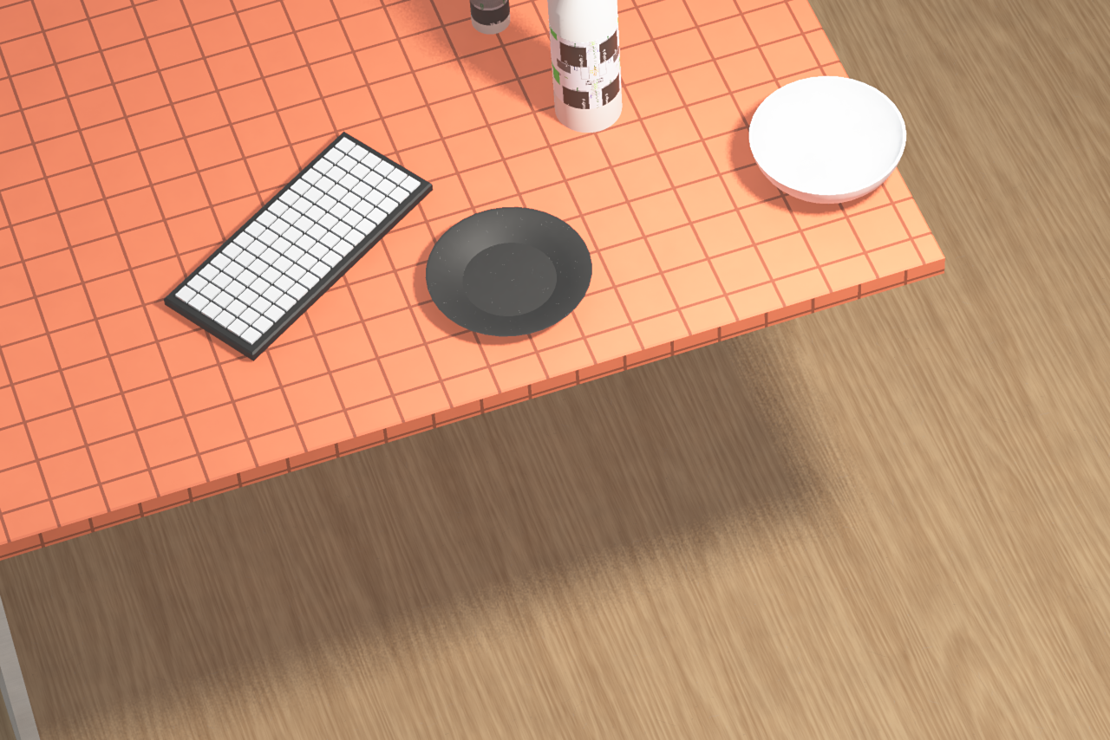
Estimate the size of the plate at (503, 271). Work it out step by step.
True span ~ 18.0 cm
Opposite edges: (426, 271), (591, 271)
Span in pixels = 591 - 426 = 165 px
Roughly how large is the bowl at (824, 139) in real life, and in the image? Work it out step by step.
True span ~ 17.1 cm
Opposite edges: (749, 139), (904, 139)
Span in pixels = 904 - 749 = 155 px
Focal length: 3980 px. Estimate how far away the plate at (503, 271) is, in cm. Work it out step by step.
Distance from the camera = focal length * true span / span in pixels = 3980 * 18.0 / 165 = 434.2 cm
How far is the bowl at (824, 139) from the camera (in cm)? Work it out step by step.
Distance from the camera = focal length * true span / span in pixels = 3980 * 17.1 / 155 = 439.1 cm
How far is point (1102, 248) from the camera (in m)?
5.248
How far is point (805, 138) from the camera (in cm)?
443.3
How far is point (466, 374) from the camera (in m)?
4.258
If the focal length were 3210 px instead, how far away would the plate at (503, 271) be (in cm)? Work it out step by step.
Distance from the camera = focal length * true span / span in pixels = 3210 * 18.0 / 165 = 350.2 cm
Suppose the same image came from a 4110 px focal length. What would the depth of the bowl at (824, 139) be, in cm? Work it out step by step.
Distance from the camera = focal length * true span / span in pixels = 4110 * 17.1 / 155 = 453.4 cm
